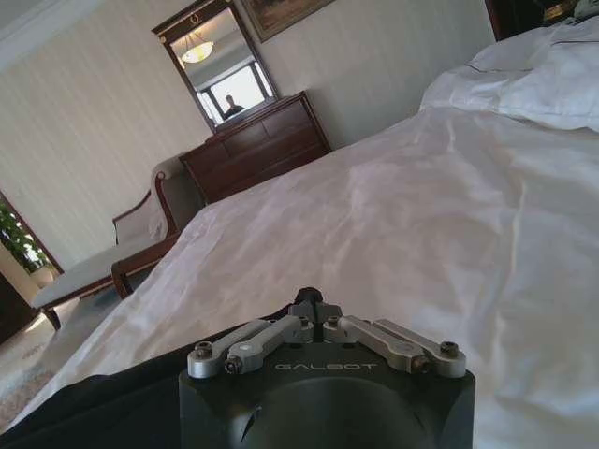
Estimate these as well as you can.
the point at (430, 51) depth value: 3.06 metres
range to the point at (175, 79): 3.28 metres
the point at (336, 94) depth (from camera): 3.24 metres
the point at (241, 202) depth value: 1.32 metres
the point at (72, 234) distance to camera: 3.92 metres
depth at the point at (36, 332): 3.75 metres
